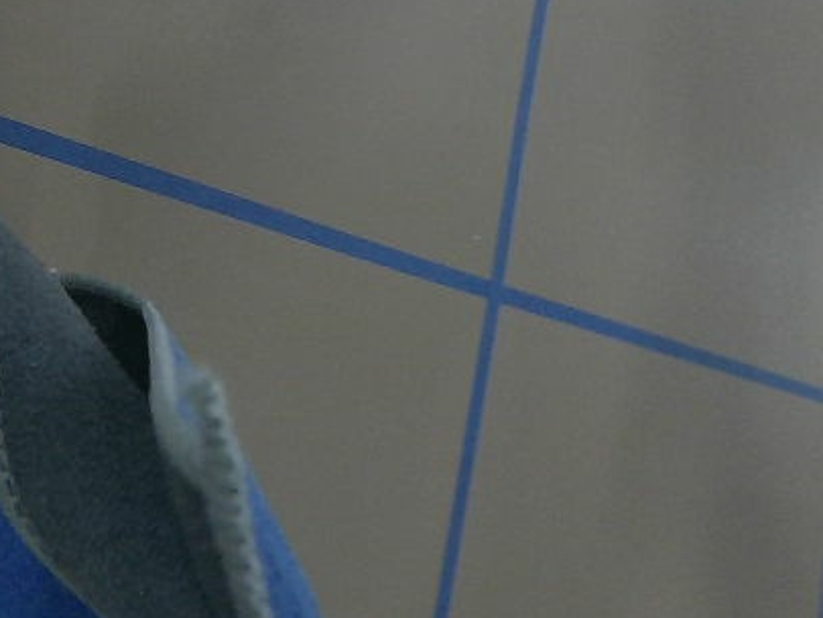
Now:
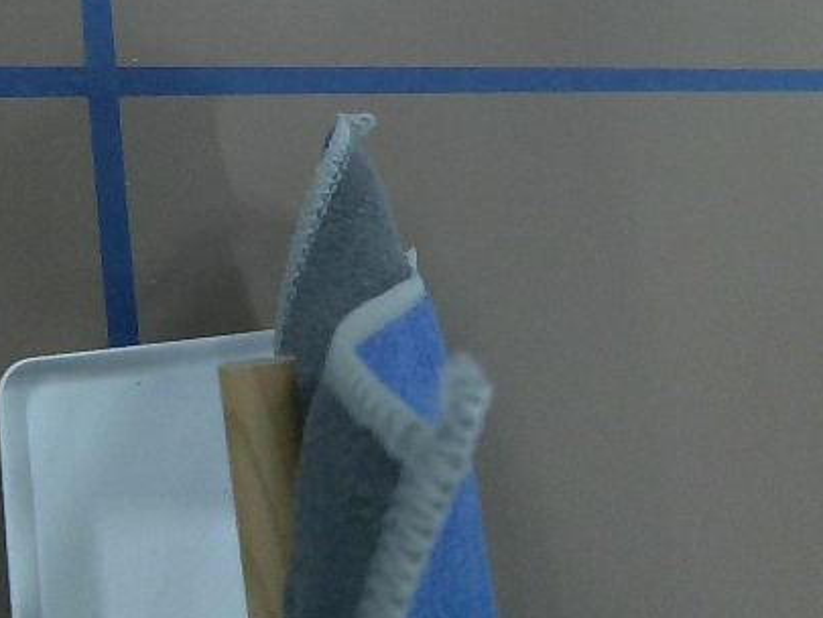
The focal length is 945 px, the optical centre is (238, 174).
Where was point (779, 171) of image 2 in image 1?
[336, 329]
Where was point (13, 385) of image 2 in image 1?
out of view
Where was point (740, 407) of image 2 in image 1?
hidden
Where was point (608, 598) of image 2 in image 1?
out of view
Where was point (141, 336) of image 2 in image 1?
out of view
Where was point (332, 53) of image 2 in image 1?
out of view
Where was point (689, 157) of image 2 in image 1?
[254, 288]
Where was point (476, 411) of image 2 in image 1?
moved
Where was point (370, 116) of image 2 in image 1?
out of view
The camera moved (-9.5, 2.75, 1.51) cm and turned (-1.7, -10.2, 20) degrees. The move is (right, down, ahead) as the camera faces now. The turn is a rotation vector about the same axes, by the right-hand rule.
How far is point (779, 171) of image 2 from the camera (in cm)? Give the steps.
In image 1: (336, 329)
Lens distortion: small
Corrected for the turn = (336, 329) rotated by (1.7, 10.2, -20) degrees = (552, 232)
Parallax in x = 552 - 779 = -227 px
Pixels from centre = 552 - 238 = 314 px
Depth = (focal length · move right - pixels from centre · move ahead) / parallax = (945 · (-9.5) - 314 · 1.51) / (-227) = (-8977.5 - 474.14) / (-227) = -9451.64 / (-227) = 41.6 cm
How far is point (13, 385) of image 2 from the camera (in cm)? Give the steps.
In image 1: out of view, so can't triangulate
Depth by eye ≈ 28.4 cm
